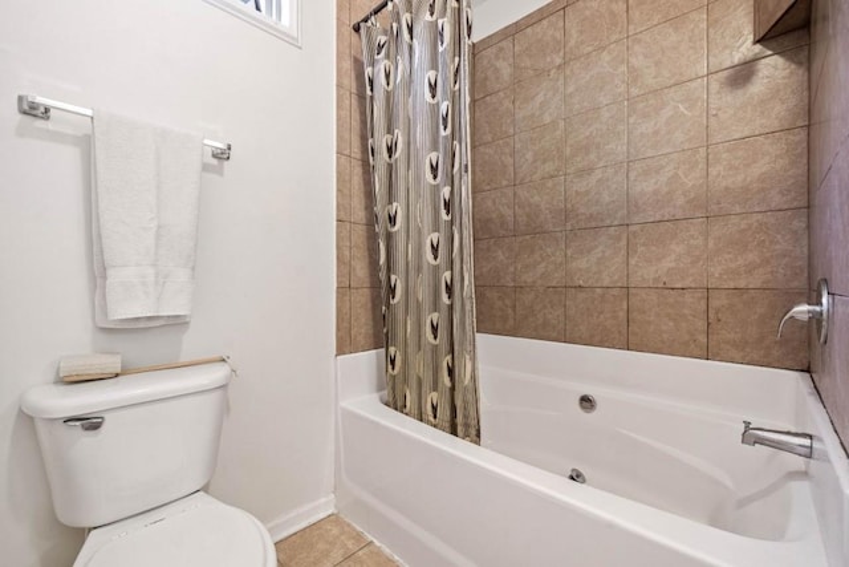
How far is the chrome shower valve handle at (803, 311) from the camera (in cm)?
99.3
